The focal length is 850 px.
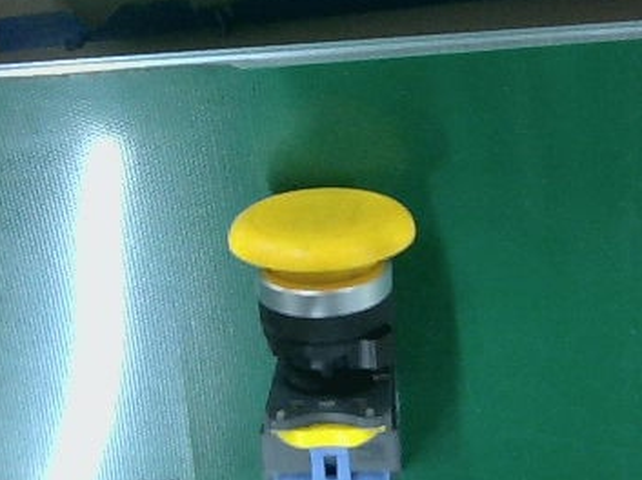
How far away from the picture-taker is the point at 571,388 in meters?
0.205

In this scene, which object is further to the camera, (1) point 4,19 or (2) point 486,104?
(1) point 4,19

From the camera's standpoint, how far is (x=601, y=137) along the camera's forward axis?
0.186m

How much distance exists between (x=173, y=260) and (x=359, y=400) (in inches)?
2.23

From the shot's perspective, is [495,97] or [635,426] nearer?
[495,97]

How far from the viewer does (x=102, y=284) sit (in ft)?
0.671

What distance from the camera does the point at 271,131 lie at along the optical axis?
0.191m

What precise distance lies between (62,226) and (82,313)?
0.072 ft

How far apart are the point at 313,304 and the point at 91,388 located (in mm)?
70

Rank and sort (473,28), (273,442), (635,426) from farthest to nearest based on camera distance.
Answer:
(473,28)
(635,426)
(273,442)

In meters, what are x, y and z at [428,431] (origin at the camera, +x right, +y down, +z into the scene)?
(0.027, 0.047, 0.211)

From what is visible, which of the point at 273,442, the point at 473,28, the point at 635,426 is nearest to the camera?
the point at 273,442

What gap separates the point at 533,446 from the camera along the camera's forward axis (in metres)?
0.210

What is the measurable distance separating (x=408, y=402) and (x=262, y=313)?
50mm

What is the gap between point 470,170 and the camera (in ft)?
0.625

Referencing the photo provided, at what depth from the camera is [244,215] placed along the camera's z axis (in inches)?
7.20

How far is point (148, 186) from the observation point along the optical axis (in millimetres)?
197

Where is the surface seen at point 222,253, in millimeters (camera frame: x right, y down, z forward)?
(-23, 3, 201)

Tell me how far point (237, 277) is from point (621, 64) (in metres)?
0.100

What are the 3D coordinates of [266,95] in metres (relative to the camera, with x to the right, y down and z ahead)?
(-0.012, -0.032, 0.188)

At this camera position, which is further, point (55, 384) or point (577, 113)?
point (55, 384)

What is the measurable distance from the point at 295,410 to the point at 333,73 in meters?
0.073

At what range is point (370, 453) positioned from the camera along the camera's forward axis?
0.179 metres
